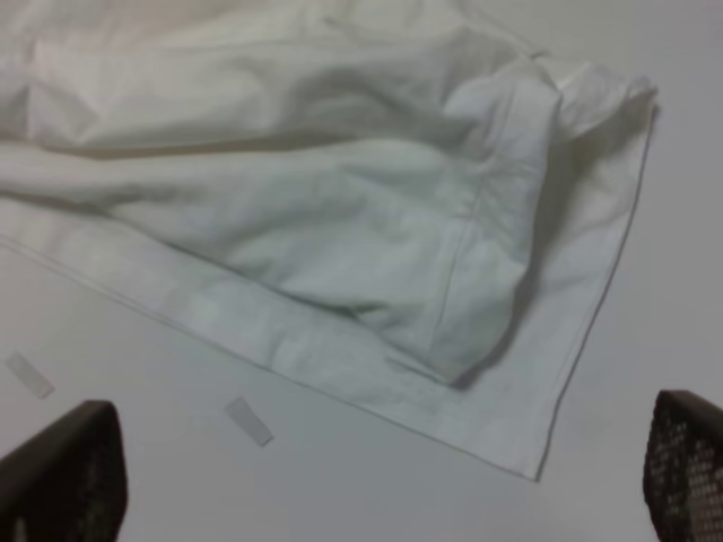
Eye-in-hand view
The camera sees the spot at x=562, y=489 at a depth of 37.9 cm.
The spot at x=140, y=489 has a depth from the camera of 37.8 cm.
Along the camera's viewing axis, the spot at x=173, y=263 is 37.2 cm out.
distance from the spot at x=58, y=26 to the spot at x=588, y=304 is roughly 32.1 cm
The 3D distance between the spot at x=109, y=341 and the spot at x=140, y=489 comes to 8.2 cm.
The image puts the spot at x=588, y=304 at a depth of 37.7 cm.
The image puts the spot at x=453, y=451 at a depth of 37.8 cm.
